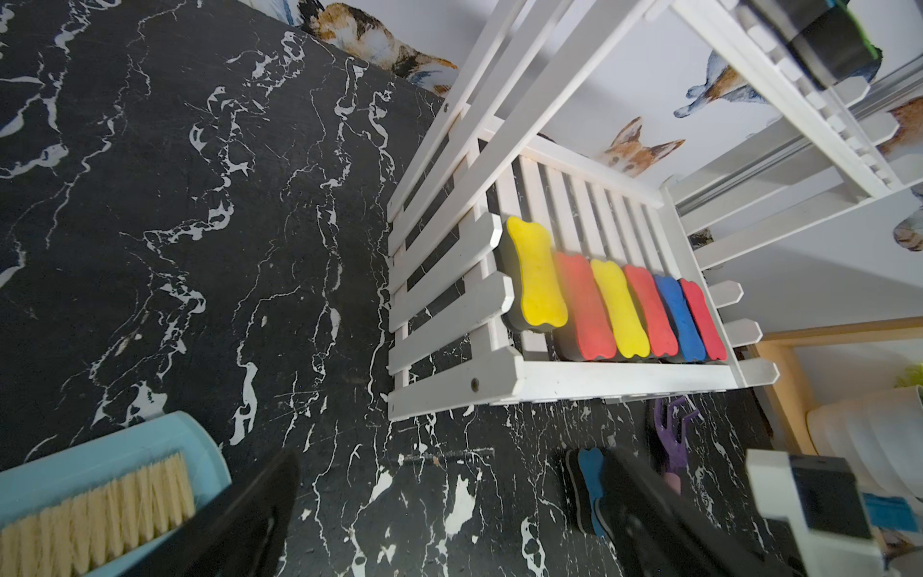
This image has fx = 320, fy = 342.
Query: The dustpan seen at (72, 471) — how far ahead of the fingertips along the approach axis?
Result: 2.1 inches
Query: how much sideways and how much vertical for the gripper to target the dustpan seen at (72, 471)
Result: Left 8.3 inches, down 3.2 inches
